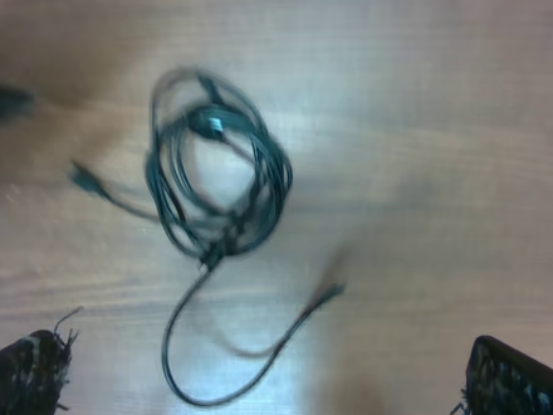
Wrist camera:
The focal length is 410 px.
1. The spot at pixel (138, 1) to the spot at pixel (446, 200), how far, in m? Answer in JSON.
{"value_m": 0.341}
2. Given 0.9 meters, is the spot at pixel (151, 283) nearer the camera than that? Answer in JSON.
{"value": true}
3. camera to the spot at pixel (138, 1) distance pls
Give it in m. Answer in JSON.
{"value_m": 0.367}
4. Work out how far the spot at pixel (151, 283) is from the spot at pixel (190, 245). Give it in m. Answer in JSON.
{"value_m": 0.054}
